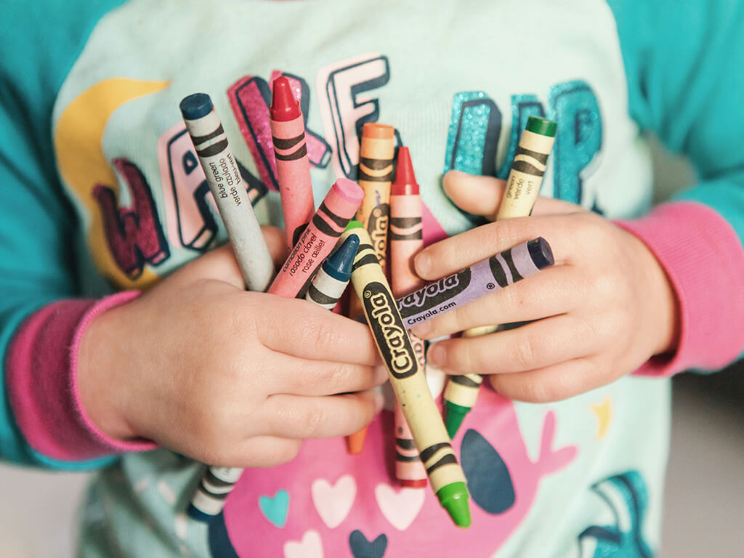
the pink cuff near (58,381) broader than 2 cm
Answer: Yes.
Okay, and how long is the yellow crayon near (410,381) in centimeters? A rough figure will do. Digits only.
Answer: 8
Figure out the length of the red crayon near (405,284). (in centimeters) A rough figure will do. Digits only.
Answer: 10
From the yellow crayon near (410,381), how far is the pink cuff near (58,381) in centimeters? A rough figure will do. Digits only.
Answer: 12
